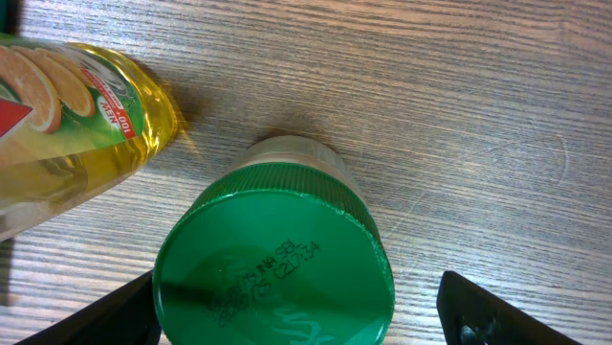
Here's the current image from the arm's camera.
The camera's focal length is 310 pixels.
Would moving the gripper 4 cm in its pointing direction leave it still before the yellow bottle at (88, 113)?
No
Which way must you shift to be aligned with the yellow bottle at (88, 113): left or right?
The yellow bottle at (88, 113) lies to the gripper's left.
